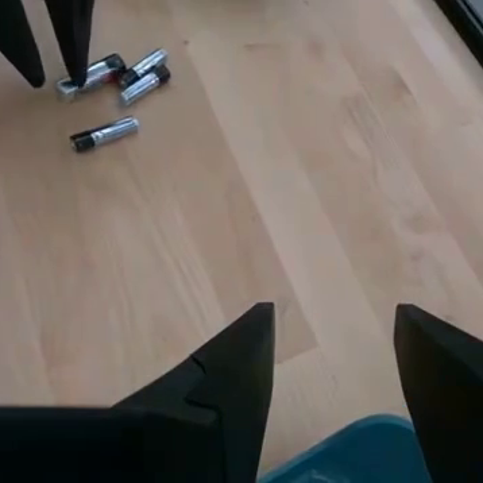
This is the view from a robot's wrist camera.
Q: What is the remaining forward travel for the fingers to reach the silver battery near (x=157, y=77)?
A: 237 mm.
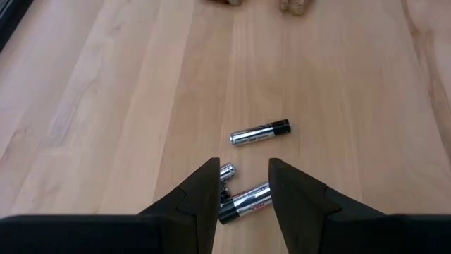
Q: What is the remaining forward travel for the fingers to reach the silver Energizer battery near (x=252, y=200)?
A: 22 mm.
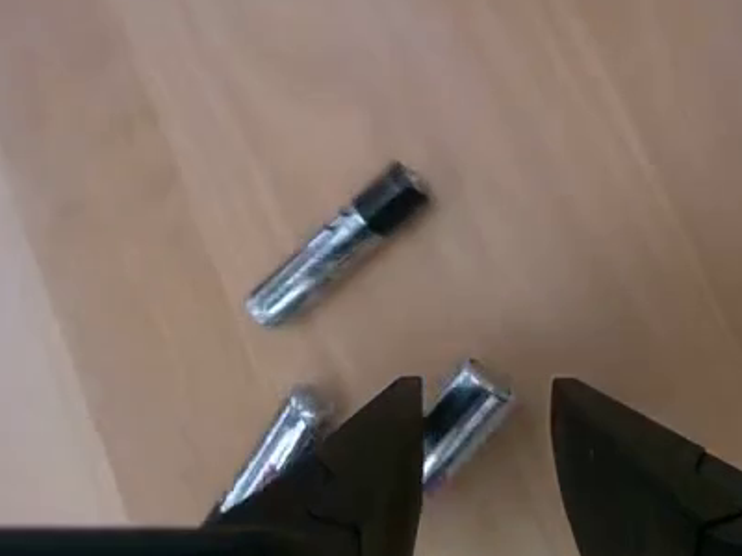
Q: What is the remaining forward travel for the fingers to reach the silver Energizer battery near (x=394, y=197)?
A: 18 mm.
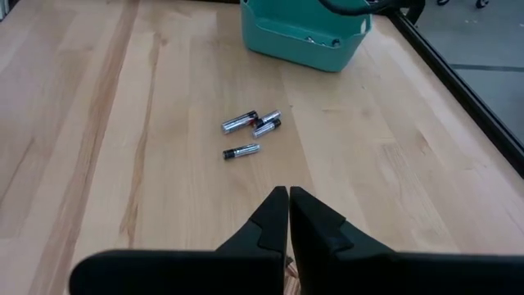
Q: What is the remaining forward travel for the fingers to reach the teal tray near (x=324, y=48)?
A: 332 mm.
